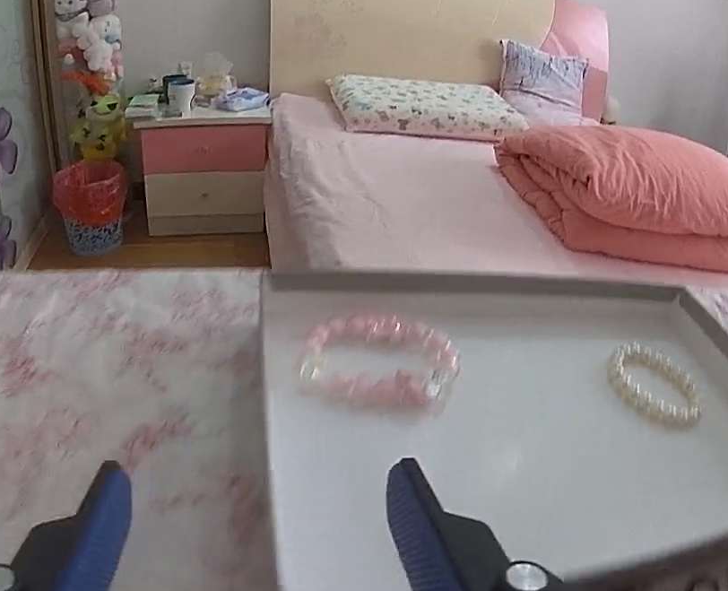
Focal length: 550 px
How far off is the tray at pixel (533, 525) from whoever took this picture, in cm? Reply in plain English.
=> Along the camera's viewing axis, the tray at pixel (533, 525) is 22.9 centimeters out.
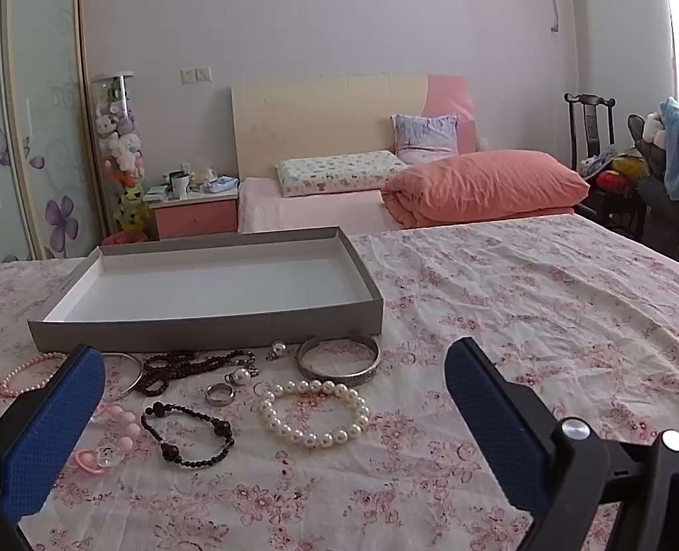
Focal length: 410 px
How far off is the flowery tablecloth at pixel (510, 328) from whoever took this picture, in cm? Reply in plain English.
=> Along the camera's viewing axis, the flowery tablecloth at pixel (510, 328) is 35.4 centimeters out.
